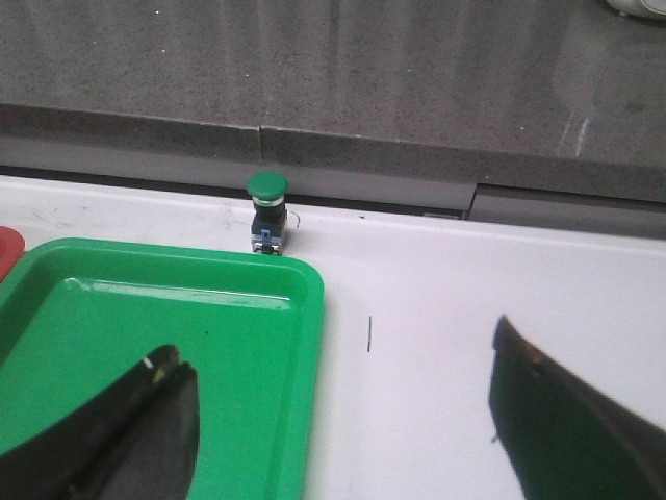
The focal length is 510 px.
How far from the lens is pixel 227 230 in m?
0.533

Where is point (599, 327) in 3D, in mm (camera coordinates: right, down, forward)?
(240, 79, 459)

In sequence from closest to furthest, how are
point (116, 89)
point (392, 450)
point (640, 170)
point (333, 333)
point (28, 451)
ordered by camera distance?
point (28, 451), point (392, 450), point (333, 333), point (640, 170), point (116, 89)

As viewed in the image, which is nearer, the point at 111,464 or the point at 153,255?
the point at 111,464

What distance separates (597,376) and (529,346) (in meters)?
0.372

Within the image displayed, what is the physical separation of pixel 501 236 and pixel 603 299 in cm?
11.2

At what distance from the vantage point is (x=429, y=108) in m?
0.551

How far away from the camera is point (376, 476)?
1.153 feet

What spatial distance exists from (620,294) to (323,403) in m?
0.308

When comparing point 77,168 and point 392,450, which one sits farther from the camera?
point 77,168

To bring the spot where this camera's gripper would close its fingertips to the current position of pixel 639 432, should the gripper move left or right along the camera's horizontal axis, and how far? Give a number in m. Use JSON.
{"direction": "right", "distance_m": 0.042}

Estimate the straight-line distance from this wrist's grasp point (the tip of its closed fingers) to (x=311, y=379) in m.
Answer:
0.267

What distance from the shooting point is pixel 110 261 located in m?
0.457

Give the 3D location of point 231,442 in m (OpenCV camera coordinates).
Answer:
(-0.069, 0.143, 0.361)

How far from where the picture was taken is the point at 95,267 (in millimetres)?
460

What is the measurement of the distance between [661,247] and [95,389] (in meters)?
0.557

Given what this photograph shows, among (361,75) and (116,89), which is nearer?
(116,89)

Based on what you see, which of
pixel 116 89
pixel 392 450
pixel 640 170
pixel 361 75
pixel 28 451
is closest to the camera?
pixel 28 451

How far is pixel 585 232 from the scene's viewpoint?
1.833 ft

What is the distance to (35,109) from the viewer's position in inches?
20.20

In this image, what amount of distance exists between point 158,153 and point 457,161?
30.8 centimetres

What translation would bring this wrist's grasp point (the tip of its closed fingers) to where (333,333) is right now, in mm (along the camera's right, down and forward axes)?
(0, 50, 321)

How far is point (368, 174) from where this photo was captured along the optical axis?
1.763 ft

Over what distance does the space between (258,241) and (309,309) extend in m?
0.105

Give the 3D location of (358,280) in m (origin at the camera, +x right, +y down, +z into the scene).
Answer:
(0.027, 0.041, 0.487)

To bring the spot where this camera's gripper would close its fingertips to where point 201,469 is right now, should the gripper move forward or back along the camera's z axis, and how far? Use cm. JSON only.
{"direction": "forward", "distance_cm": 23.0}

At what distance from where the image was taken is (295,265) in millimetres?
453
